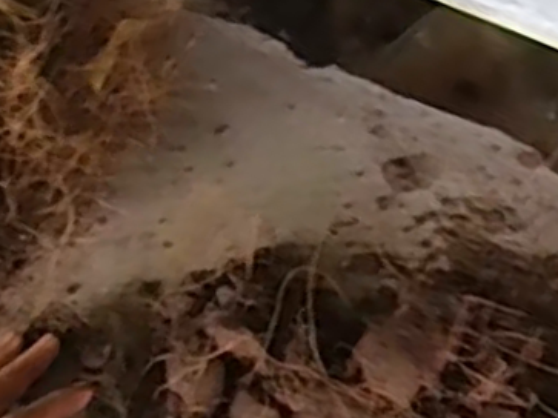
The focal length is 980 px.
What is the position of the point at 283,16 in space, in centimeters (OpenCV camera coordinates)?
(0.5, -22.2, 112.2)

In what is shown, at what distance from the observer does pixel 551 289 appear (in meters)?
0.54

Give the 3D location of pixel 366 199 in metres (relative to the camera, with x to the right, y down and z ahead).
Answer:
(0.048, -0.006, 0.561)

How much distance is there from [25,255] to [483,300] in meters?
0.24

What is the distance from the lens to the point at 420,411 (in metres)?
0.46

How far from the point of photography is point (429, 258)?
54.2cm

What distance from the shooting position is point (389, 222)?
0.55 m

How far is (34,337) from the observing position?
0.48 meters

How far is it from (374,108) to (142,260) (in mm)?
173

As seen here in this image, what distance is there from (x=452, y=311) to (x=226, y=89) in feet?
0.65

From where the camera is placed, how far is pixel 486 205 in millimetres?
565

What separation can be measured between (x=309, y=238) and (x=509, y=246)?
106 mm

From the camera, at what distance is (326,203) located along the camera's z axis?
0.56 metres

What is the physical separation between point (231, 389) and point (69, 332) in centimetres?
8.5

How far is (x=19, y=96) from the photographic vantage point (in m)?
0.41

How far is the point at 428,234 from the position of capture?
0.55 m

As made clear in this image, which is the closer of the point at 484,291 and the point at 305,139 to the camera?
the point at 484,291

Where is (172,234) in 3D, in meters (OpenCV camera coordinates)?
(-0.058, 0.014, 0.539)

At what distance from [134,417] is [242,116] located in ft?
0.65
